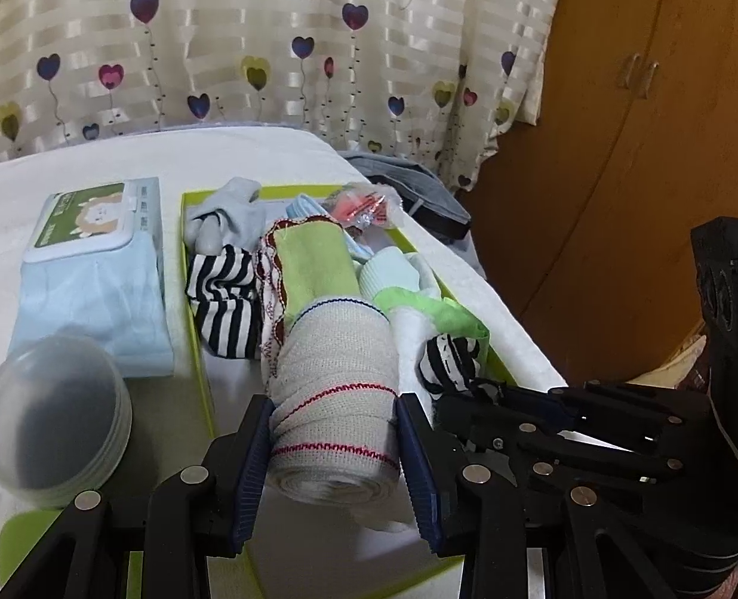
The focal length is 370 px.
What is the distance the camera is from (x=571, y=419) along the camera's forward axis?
13.9cm

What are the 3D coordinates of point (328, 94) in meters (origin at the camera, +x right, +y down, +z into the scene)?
(-0.079, -0.448, 0.711)

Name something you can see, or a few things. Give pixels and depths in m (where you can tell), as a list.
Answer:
- bandage roll [332,386]: 0.108 m
- green tray [200,345]
- green cloth [313,267]: 0.193 m

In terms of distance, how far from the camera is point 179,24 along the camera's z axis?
1.367ft

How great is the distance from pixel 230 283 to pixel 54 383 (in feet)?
0.342

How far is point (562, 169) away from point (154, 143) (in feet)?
2.883

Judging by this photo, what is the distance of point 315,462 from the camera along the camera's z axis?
9.2 cm

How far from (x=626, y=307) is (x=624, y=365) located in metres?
0.144

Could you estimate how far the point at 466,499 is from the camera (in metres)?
0.072

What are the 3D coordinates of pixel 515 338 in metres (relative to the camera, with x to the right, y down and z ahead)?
(0.114, 0.029, 0.269)

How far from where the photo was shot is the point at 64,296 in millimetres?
124

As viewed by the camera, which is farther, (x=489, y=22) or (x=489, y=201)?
(x=489, y=201)

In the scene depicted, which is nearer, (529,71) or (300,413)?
(300,413)

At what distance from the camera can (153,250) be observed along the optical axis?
0.156 meters

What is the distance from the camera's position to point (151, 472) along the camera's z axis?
133 millimetres

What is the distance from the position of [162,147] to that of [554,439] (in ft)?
1.560

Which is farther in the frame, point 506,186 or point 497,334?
point 506,186

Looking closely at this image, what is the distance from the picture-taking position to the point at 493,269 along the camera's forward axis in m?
1.063
